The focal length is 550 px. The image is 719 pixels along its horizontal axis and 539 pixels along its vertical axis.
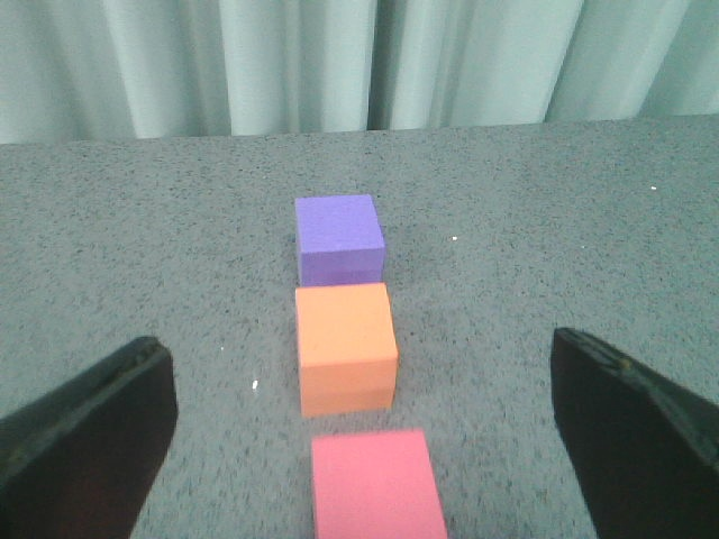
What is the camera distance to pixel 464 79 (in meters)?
0.624

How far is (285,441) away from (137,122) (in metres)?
0.370

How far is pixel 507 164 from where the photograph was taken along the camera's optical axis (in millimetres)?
576

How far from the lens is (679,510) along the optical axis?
0.069m

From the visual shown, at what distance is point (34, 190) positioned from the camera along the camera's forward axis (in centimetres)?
49.9

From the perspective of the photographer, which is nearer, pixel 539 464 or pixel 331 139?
pixel 539 464

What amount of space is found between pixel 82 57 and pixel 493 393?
0.473 m

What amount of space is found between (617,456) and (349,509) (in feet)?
0.680

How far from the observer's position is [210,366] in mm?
382

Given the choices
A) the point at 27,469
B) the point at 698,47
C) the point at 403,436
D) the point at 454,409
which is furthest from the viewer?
the point at 698,47

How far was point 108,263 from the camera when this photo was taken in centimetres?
44.4

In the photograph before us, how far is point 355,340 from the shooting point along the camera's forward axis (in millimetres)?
329

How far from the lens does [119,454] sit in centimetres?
8.0

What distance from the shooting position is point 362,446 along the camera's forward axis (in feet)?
0.931

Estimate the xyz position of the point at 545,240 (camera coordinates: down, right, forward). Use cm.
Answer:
(-0.3, 16.6, 49.5)

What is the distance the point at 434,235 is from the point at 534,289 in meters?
0.097

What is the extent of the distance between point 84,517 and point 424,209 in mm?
460

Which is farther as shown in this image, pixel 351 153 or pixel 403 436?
pixel 351 153

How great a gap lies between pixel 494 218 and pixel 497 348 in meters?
0.149

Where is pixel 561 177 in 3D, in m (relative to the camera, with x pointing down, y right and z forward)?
(-0.068, 0.205, 0.564)

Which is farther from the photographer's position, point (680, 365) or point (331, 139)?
point (331, 139)

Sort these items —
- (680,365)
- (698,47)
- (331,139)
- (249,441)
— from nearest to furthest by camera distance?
1. (249,441)
2. (680,365)
3. (331,139)
4. (698,47)

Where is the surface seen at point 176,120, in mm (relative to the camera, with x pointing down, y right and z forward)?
(-129, -190, 575)
